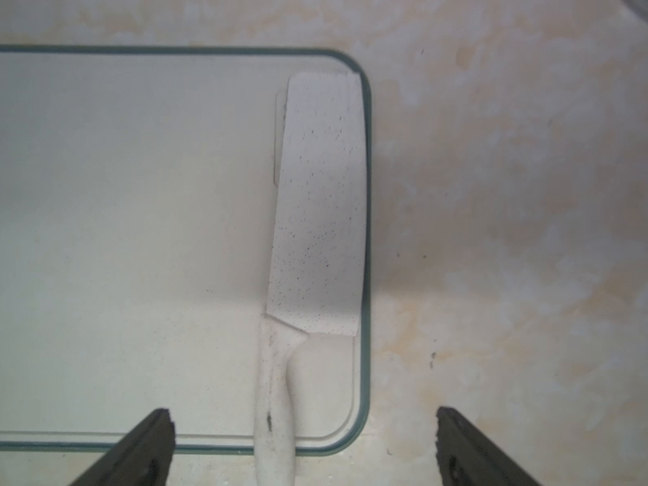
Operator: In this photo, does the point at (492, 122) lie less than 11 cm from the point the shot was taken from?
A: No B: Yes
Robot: A: No
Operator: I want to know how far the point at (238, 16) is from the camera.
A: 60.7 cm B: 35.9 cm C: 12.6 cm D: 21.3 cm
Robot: D: 21.3 cm
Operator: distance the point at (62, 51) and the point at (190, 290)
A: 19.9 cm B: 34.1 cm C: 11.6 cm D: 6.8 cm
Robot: A: 19.9 cm
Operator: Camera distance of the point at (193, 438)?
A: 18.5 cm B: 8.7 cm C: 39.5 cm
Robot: A: 18.5 cm
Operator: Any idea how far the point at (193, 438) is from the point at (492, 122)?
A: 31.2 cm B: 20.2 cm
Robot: A: 31.2 cm
